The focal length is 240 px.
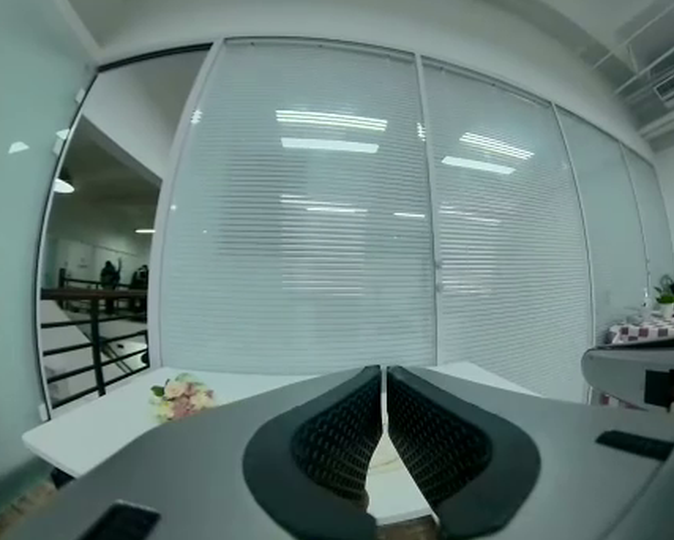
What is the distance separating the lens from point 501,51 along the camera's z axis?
1.066 m

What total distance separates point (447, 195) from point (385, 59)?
876 millimetres

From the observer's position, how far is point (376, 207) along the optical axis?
0.925 m

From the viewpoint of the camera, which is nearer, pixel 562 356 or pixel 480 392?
pixel 480 392

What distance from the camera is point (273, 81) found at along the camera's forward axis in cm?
96.2

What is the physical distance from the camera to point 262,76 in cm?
96.1

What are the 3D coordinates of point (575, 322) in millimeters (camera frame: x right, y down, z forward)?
(1308, 338, 922)

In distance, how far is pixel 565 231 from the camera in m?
0.964

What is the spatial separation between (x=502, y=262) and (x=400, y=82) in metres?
1.065

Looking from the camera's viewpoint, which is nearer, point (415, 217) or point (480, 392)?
point (480, 392)

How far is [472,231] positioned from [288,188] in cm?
81.0

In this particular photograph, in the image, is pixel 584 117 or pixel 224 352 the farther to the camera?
pixel 584 117

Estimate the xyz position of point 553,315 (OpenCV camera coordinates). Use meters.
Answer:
(1.100, 0.264, 0.919)

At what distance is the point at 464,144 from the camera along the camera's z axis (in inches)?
37.98

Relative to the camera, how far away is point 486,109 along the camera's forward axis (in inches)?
39.49

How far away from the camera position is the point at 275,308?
87.5 cm

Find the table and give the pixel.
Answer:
[98,419]

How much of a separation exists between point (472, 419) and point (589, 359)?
0.152 meters
